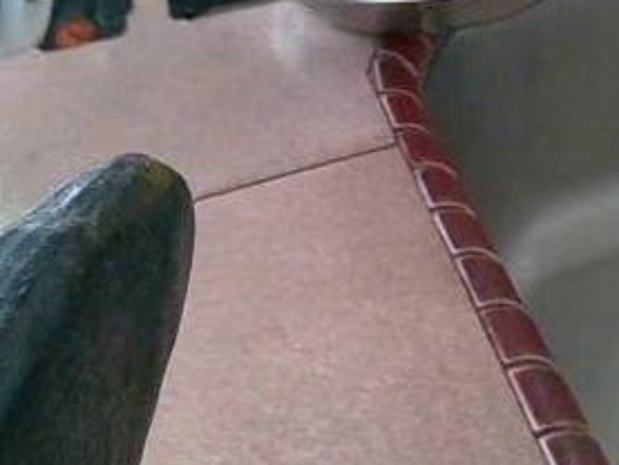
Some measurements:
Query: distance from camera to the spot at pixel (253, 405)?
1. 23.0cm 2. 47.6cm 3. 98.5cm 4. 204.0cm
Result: 1
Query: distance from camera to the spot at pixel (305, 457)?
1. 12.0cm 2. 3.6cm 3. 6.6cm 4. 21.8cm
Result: 4
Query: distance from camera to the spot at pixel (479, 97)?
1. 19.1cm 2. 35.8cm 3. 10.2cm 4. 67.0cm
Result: 2
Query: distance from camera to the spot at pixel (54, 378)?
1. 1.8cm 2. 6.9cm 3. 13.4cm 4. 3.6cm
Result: 2
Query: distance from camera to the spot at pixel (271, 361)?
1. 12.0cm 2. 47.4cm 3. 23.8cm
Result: 3
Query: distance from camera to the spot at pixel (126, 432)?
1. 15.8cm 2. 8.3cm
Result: 2
